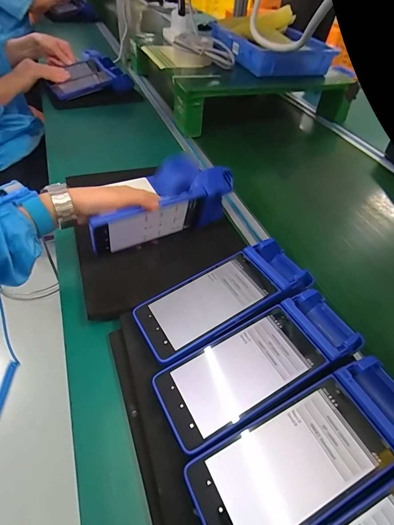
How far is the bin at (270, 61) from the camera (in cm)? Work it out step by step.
Opposite edges: (224, 44), (337, 52)
Physical span ≈ 31.3 cm
Apparent span = √((337 - 224)² + (52 - 44)²) = 113 px
Focal length ≈ 310 px
Distance from the camera = focal length × physical span / apparent span = 310 × 31.3 / 113 = 85.9 cm
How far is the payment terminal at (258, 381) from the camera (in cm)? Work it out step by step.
Opposite edges: (167, 420), (341, 319)
Physical span ≈ 20.8 cm
Apparent span = √((341 - 167)² + (420 - 319)²) = 201 px
Distance from the camera = focal length × physical span / apparent span = 310 × 20.8 / 201 = 32.1 cm
